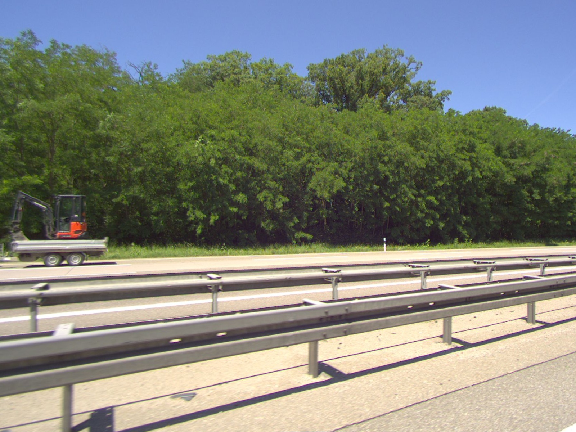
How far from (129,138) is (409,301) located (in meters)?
24.3

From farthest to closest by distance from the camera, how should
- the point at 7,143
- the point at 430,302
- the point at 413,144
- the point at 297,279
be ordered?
the point at 413,144
the point at 7,143
the point at 297,279
the point at 430,302

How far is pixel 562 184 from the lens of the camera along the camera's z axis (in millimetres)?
47002

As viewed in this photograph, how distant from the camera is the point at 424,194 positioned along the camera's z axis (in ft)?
114

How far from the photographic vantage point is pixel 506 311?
18.8ft

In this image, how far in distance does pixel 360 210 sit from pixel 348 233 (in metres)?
2.60

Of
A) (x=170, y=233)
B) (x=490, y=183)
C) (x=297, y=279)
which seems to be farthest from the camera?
(x=490, y=183)

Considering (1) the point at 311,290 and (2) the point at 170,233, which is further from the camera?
(2) the point at 170,233

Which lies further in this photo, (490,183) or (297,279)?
(490,183)

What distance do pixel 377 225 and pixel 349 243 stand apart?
21.2ft

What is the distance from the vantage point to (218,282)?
16.4 feet

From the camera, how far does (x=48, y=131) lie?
2439 cm

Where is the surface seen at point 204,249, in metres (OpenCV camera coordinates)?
(-5.58, 2.16, 24.25)

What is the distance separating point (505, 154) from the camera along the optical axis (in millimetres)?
38842

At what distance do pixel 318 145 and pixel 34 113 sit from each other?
22.0 m

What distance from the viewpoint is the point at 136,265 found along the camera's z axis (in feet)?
48.8

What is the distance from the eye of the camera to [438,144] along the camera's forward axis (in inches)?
1391

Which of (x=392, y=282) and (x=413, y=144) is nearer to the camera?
(x=392, y=282)

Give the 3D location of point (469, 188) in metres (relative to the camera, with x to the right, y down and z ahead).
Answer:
(20.47, -2.99, 38.59)

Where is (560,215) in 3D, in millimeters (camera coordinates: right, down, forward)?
(39045, -99, 48197)

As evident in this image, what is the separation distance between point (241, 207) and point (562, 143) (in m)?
44.8

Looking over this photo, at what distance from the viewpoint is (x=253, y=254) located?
2128 centimetres

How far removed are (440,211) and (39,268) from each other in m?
37.8
